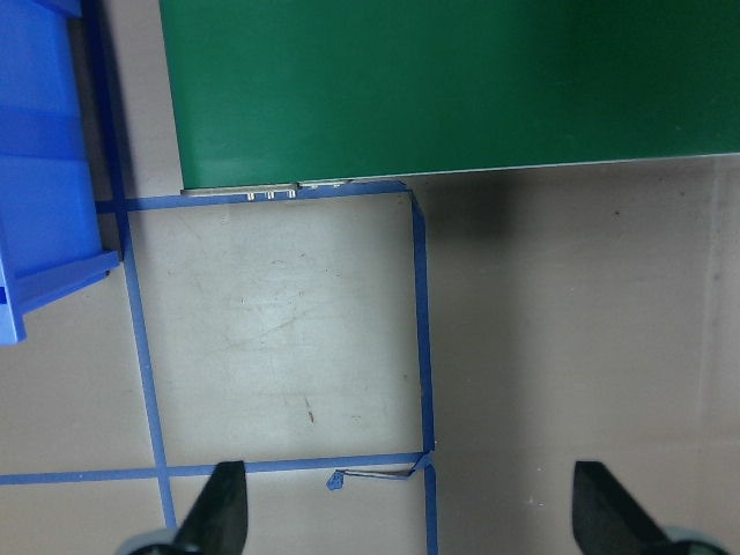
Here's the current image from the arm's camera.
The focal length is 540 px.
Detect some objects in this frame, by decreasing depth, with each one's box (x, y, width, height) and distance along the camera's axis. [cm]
1. blue tape: [424, 465, 14, 90]; 49.2 cm
2. blue tape: [0, 468, 157, 18]; 48.4 cm
3. blue tape: [326, 452, 106, 39]; 48.4 cm
4. blue tape: [166, 465, 49, 13]; 48.3 cm
5. blue tape: [246, 452, 177, 21]; 47.9 cm
6. blue tape: [412, 194, 24, 258]; 43.9 cm
7. blue tape: [82, 0, 94, 528]; 40.6 cm
8. blue plastic bin: [0, 0, 118, 345]; 36.8 cm
9. green board: [161, 0, 579, 188]; 35.2 cm

